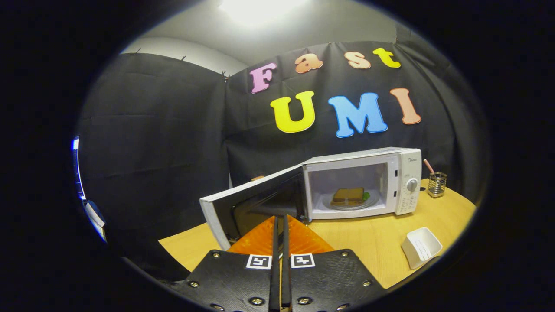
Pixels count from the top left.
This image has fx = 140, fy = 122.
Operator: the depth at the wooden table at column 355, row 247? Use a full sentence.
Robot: The wooden table at column 355, row 247 appears at a camera distance of 26.5 cm.
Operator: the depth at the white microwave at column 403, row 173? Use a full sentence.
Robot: The white microwave at column 403, row 173 appears at a camera distance of 30.2 cm.
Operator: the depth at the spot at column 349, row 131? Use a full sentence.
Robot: The spot at column 349, row 131 appears at a camera distance of 78.0 cm.
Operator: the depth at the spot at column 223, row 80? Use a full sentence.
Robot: The spot at column 223, row 80 appears at a camera distance of 112.5 cm.
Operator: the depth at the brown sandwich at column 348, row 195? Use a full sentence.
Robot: The brown sandwich at column 348, row 195 appears at a camera distance of 47.8 cm.
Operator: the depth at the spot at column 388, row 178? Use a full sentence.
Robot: The spot at column 388, row 178 appears at a camera distance of 34.7 cm.
